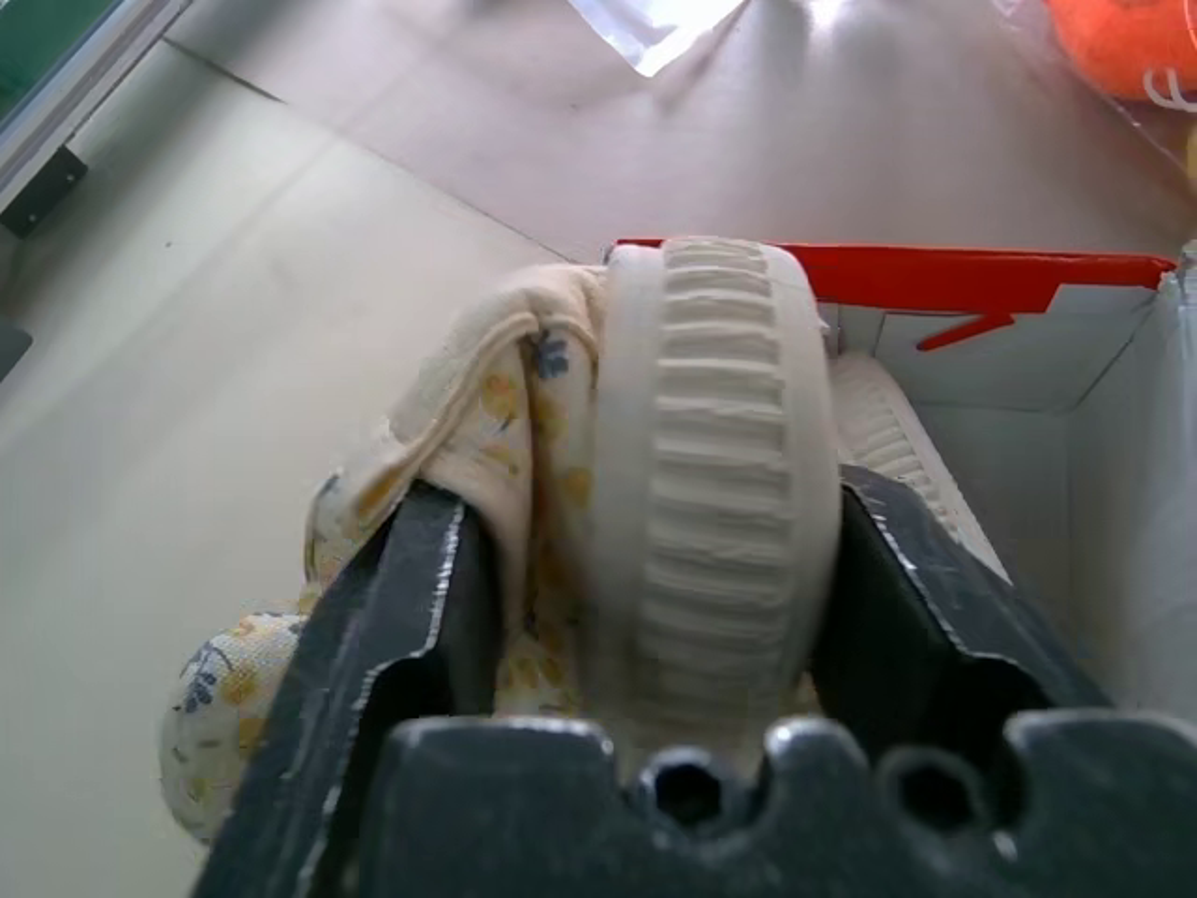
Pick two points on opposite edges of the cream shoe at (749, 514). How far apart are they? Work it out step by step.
True span: about 2.5 cm
Endpoints: (590, 499), (839, 523)
Apparent span = sqrt((839 - 590)^2 + (523 - 499)^2) = 250 px
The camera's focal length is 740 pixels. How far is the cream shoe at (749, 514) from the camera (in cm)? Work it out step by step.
Distance from the camera = focal length * true span / apparent span = 740 * 2.5 / 250 = 7.4 cm
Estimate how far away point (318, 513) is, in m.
0.084
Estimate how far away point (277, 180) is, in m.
0.362
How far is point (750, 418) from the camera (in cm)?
7.3
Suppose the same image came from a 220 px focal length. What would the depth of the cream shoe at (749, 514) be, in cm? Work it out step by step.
Distance from the camera = focal length * true span / apparent span = 220 * 2.5 / 250 = 2.2 cm
